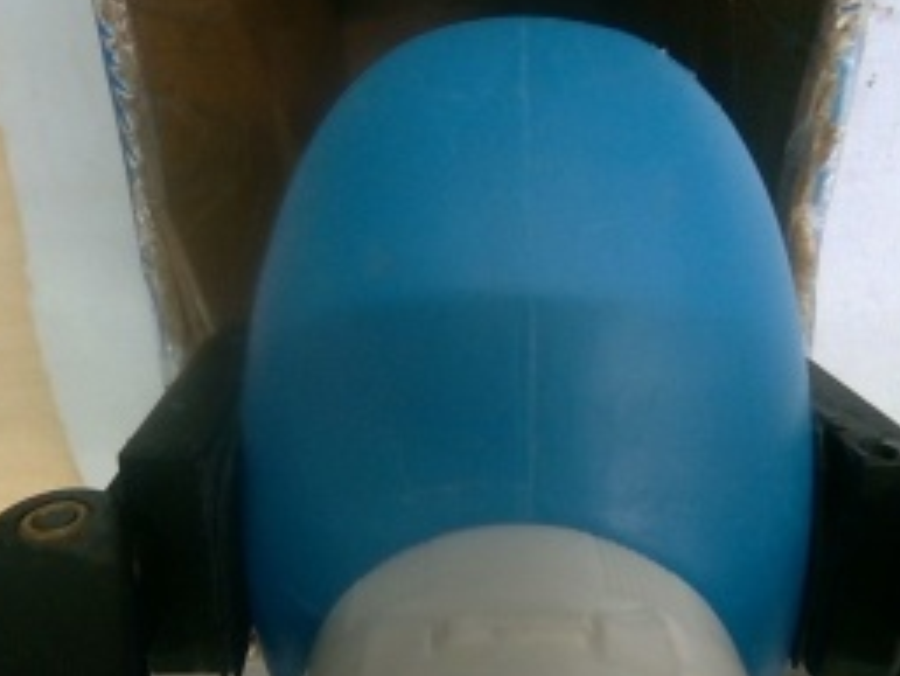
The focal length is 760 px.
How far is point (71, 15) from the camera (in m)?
0.269
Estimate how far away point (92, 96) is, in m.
0.278
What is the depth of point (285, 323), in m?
0.077
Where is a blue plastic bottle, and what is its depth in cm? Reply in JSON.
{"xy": [530, 366], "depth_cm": 6.8}
